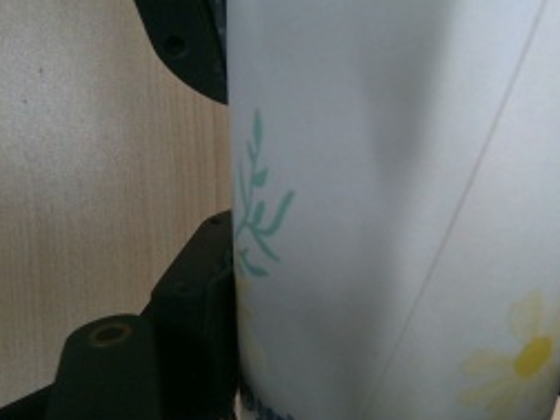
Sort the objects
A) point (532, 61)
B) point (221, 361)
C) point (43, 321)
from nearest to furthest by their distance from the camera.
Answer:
point (532, 61)
point (221, 361)
point (43, 321)

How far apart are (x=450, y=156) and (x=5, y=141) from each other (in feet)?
0.543

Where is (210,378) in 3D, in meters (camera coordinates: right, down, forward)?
(-0.009, 0.023, 0.067)

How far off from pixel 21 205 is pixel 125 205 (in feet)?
0.108

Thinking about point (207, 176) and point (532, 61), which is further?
point (207, 176)

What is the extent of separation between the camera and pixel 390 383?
0.053 meters

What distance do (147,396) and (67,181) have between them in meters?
0.132

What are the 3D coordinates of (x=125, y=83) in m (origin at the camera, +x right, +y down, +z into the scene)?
(-0.051, -0.043, 0.171)

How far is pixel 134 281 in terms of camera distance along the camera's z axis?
0.548ft

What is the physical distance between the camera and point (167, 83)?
0.171 meters

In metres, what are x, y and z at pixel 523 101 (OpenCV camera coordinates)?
(0.023, -0.010, 0.043)

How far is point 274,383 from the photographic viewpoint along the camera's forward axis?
61 millimetres

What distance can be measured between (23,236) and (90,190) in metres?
0.026

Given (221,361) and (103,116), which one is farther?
(103,116)

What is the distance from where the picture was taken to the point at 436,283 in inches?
1.89

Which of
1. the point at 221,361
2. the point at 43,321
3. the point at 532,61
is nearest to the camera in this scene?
the point at 532,61

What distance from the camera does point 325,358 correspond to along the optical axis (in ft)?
0.180

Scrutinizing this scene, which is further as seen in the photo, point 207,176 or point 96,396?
point 207,176

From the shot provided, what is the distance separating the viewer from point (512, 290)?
4.9cm

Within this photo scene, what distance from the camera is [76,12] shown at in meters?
0.173

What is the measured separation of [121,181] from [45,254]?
0.111ft

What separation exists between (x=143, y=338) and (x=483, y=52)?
5.1cm

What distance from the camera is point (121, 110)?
0.559 feet
